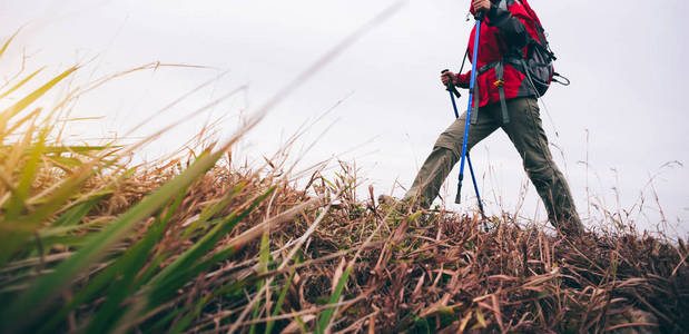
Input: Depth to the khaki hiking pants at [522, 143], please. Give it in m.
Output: 2.15 meters
